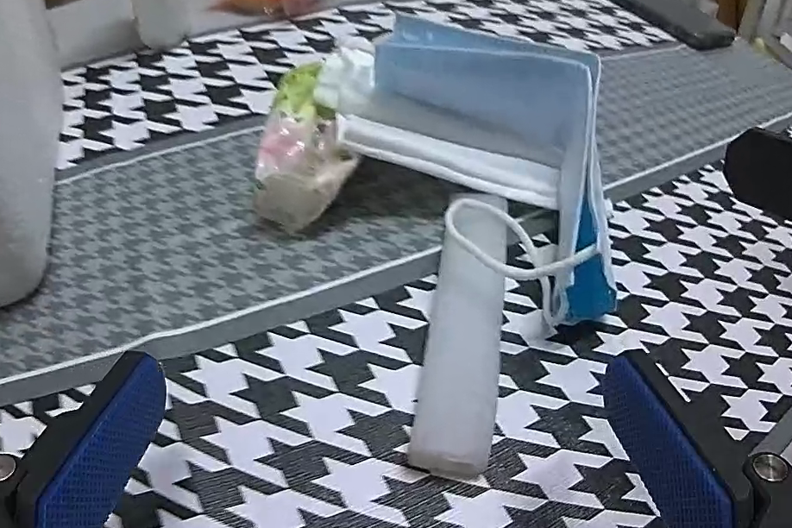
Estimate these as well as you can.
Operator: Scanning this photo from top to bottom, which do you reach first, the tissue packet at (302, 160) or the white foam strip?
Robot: the tissue packet
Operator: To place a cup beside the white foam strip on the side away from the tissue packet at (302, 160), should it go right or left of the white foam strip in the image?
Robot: right
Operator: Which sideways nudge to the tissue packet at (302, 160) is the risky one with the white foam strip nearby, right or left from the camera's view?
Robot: right
